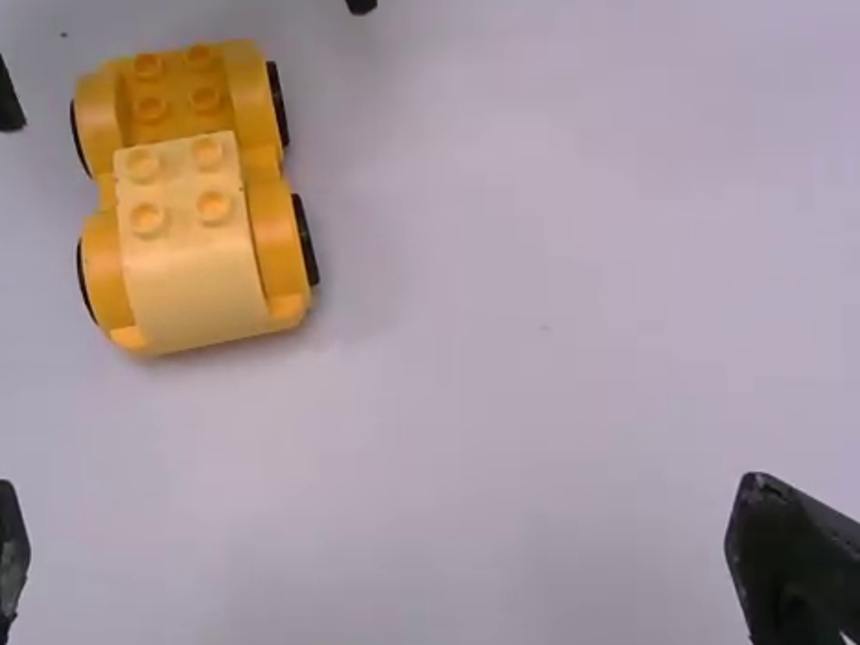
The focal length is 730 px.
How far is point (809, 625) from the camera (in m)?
0.081
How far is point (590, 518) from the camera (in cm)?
18.5
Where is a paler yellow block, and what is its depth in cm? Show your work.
Pixel: (194, 253)
Opposite edges: (93, 216), (283, 178)
Size in pixels = √((283 - 93)² + (216 - 178)²) = 194 px
True size ≈ 5.0 cm
Distance from the camera = focal length × true size / size in pixels = 730 × 5.0 / 194 = 18.8 cm
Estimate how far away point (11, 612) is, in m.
0.093
